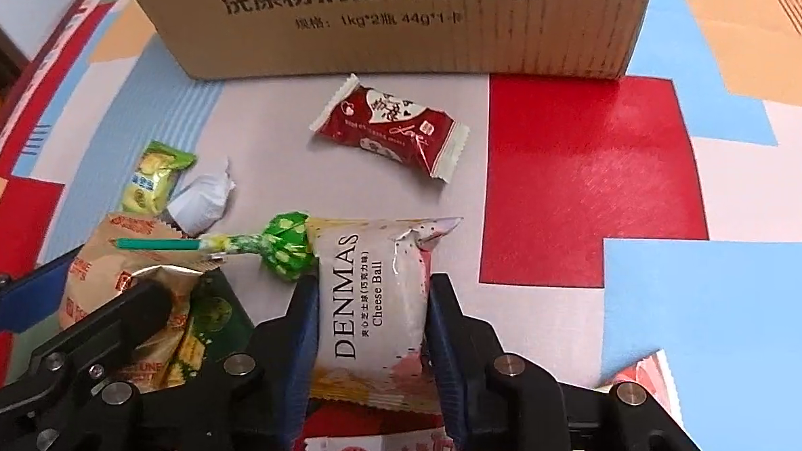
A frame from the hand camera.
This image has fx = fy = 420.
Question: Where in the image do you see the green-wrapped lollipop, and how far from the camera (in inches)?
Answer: [285, 245], 5.5 inches

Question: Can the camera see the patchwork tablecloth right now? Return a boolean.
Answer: true

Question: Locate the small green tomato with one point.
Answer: not found

